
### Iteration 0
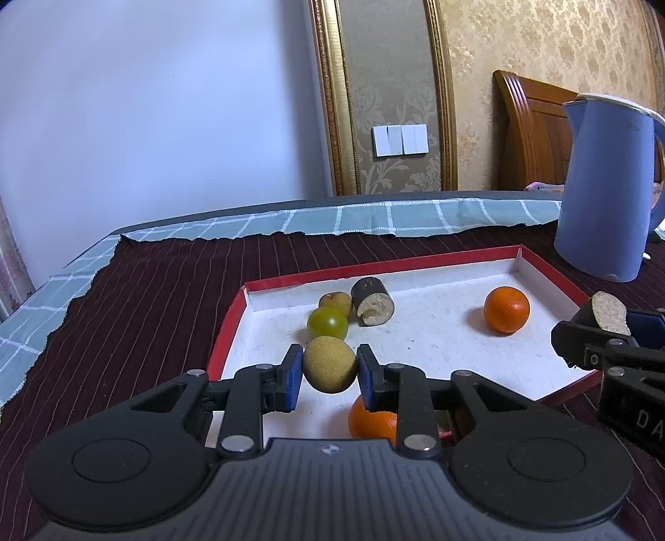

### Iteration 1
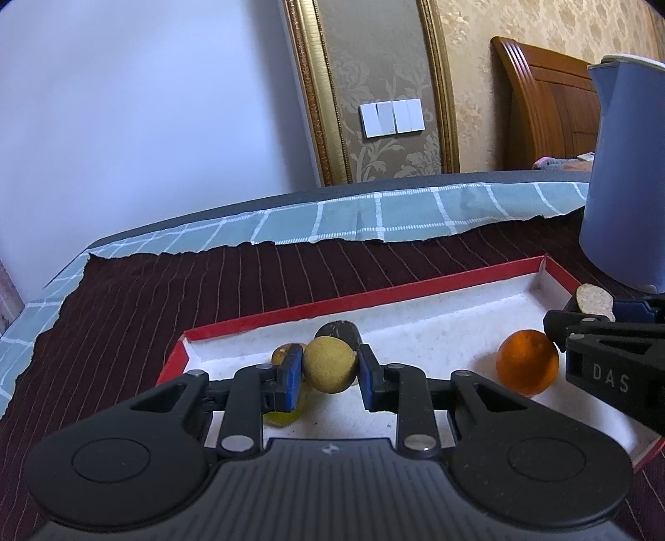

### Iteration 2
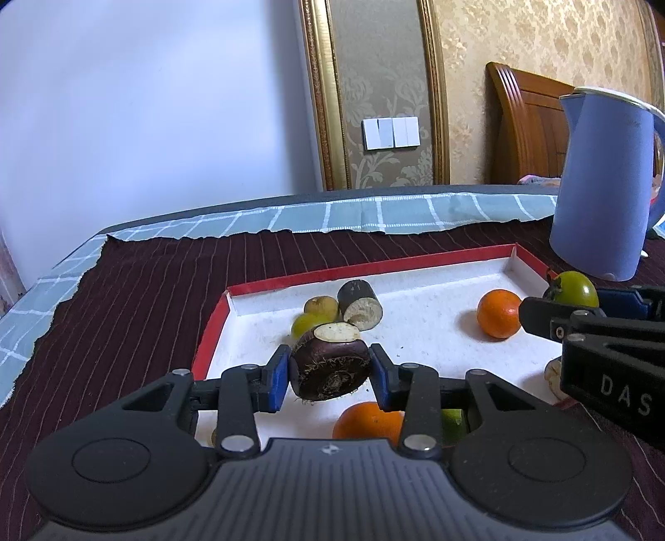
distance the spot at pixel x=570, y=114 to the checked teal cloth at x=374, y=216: 33.8 cm.
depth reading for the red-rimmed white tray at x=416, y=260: 29.4 cm.
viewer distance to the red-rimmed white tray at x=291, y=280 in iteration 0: 29.9 cm.
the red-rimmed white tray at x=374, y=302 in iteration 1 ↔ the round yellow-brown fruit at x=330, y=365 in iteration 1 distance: 9.9 cm.
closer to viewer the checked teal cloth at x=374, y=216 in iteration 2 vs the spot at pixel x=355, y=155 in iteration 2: The checked teal cloth at x=374, y=216 in iteration 2.
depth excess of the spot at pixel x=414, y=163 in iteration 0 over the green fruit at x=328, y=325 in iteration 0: 62.0 cm.
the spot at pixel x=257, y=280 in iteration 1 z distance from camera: 32.9 cm.
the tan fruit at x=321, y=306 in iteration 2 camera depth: 25.6 cm.
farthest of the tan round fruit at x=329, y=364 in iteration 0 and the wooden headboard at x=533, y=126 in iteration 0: The wooden headboard.
